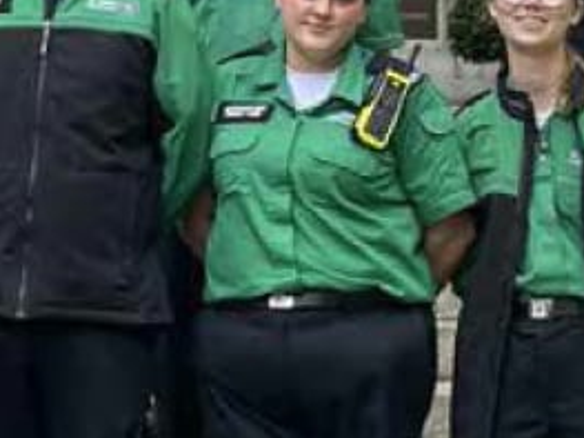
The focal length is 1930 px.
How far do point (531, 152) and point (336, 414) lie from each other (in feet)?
2.82

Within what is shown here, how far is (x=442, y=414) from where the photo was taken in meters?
6.52

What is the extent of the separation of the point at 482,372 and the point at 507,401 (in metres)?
0.09

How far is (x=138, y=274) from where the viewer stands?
172 inches

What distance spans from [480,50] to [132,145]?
8.57m

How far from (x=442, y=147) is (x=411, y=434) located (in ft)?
2.23

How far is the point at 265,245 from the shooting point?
444 centimetres

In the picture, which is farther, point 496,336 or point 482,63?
point 482,63

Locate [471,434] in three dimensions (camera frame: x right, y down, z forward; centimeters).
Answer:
(42, 51, 461)

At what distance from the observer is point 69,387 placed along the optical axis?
433cm

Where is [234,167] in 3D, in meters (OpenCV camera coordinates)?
(-0.14, -0.12, 4.52)

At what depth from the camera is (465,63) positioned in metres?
13.4

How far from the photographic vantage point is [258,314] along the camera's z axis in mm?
4430

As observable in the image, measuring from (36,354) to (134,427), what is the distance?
278 millimetres

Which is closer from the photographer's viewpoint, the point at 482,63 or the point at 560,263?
the point at 560,263

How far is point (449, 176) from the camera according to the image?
15.1 feet

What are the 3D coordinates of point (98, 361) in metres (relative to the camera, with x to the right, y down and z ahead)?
(-0.43, 0.32, 4.32)

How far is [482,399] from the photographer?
4613mm

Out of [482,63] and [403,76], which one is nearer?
[403,76]

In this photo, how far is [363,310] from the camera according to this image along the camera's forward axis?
445cm

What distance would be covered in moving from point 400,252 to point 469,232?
0.27m
